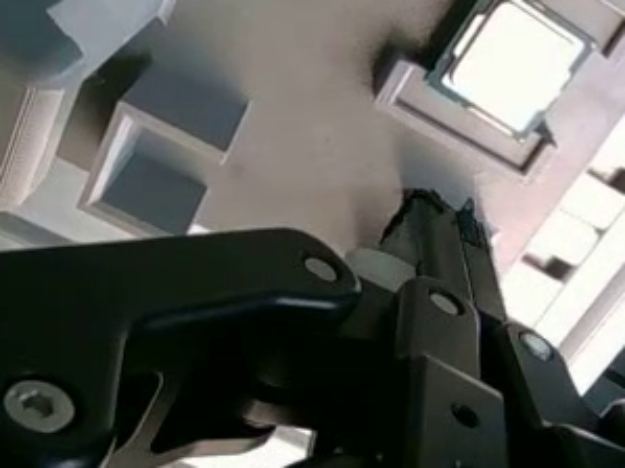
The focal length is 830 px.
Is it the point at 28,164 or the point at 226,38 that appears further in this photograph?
the point at 226,38

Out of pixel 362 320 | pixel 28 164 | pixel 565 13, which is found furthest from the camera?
pixel 565 13

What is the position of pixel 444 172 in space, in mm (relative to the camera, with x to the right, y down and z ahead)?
(45, -21, 280)

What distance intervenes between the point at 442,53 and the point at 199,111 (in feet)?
0.247

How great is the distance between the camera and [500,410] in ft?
0.318

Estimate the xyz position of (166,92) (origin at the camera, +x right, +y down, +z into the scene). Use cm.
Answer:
(-4.3, -4.1, 25.3)

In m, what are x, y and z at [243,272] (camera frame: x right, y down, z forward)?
(-0.009, 0.005, 0.108)

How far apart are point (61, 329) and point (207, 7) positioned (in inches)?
7.60

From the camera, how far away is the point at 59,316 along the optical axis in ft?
0.286

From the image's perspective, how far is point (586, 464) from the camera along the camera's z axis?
90 millimetres

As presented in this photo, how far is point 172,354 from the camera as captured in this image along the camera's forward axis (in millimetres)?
97

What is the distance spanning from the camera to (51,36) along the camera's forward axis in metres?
0.136

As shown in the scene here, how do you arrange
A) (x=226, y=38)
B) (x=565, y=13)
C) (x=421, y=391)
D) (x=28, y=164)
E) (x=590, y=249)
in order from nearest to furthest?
(x=421, y=391)
(x=28, y=164)
(x=565, y=13)
(x=226, y=38)
(x=590, y=249)

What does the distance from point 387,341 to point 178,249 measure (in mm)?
31

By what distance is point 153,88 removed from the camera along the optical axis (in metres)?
0.252

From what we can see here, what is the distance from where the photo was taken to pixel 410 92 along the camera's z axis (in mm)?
258

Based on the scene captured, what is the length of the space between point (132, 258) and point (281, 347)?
22mm

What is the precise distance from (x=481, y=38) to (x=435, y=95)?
2.3 cm

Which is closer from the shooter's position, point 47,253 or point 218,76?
point 47,253

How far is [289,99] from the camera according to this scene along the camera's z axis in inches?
10.74

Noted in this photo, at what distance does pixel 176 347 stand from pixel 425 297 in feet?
0.129

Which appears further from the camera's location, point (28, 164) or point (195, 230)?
point (195, 230)

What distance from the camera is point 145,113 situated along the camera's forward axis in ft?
0.776
